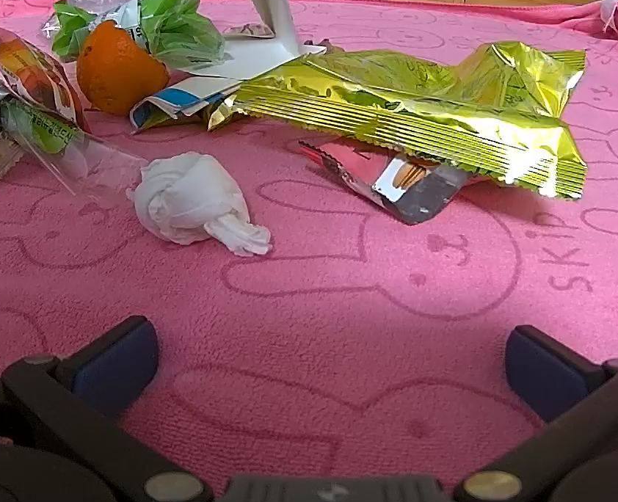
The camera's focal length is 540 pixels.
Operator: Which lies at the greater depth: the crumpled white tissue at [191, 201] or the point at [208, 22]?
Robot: The point at [208, 22]
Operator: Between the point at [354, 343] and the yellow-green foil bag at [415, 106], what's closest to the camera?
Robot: The point at [354, 343]
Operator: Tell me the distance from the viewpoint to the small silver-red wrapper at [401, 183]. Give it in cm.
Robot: 19.3 cm
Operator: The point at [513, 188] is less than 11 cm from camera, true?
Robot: No
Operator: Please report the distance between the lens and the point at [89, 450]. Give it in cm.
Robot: 6.6 cm
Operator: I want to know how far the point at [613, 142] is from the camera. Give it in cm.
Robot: 27.5 cm
